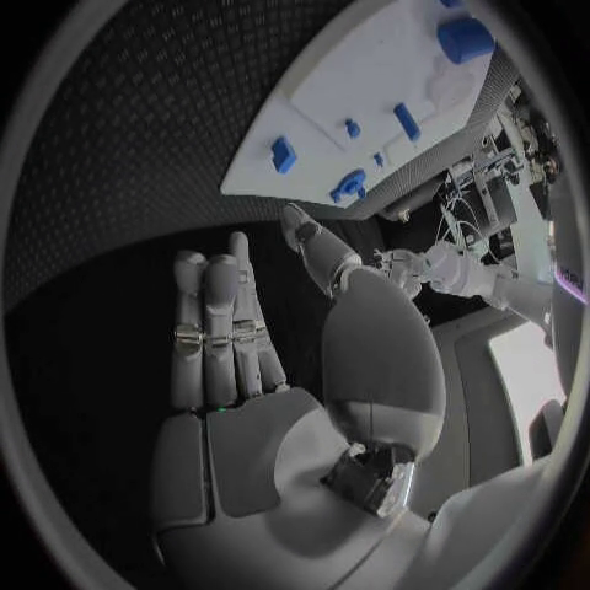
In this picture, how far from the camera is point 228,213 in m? 0.219 meters
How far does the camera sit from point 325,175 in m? 0.234 meters
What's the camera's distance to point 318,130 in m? 0.140 meters
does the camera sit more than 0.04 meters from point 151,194 Yes
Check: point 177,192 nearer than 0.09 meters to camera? No
